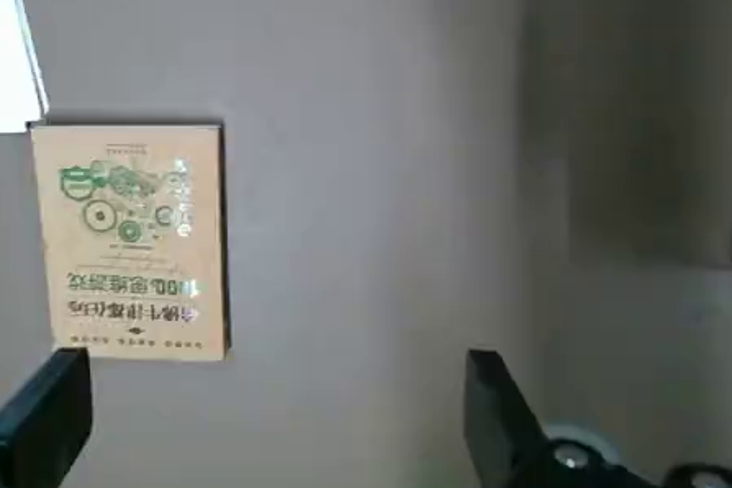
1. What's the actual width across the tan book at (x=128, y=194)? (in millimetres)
around 173 mm
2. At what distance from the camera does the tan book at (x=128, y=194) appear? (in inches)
around 23.2 in
